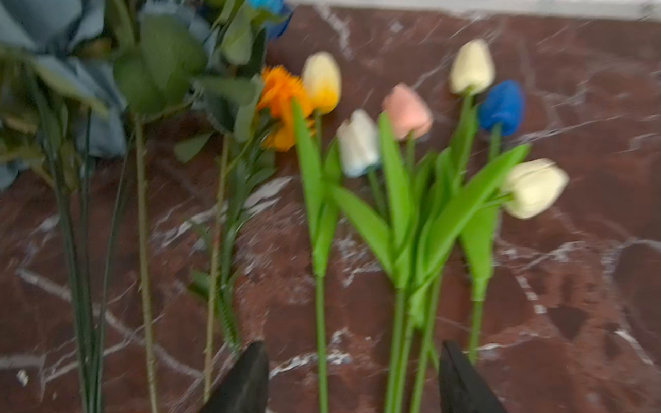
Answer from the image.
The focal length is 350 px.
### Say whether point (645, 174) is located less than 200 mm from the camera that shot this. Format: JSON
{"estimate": false}

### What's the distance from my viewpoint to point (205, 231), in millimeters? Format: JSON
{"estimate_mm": 263}

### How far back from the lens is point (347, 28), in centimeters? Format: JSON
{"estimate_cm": 31.3}

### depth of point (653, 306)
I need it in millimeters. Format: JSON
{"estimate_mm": 256}

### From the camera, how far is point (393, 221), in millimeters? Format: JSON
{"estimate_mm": 243}

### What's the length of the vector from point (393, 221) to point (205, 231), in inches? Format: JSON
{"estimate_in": 5.4}

